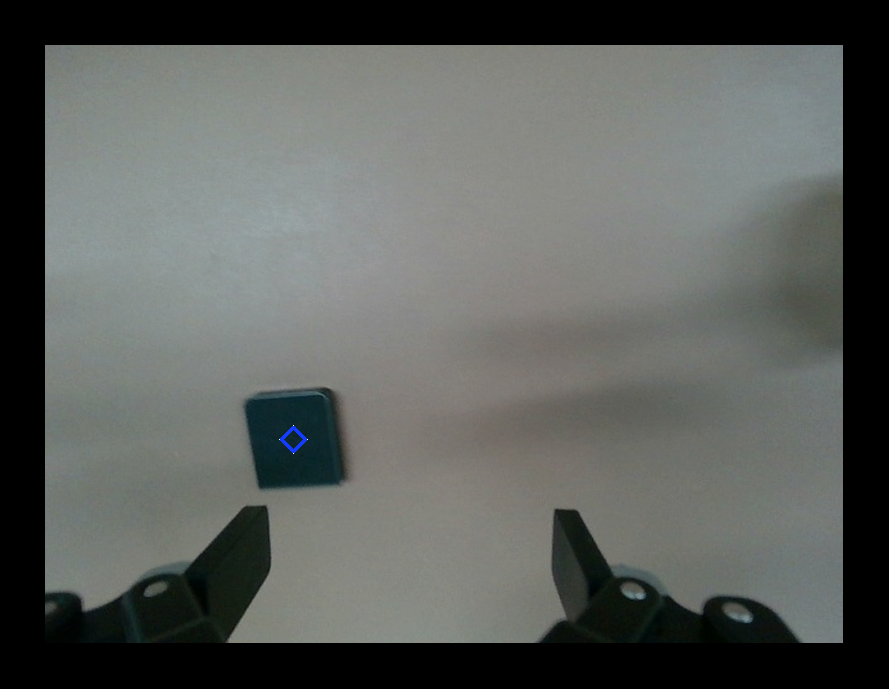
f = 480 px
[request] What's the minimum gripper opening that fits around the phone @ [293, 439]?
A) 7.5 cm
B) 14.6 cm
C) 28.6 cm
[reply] A
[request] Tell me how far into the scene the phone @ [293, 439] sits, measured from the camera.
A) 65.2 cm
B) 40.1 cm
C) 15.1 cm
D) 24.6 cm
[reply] B
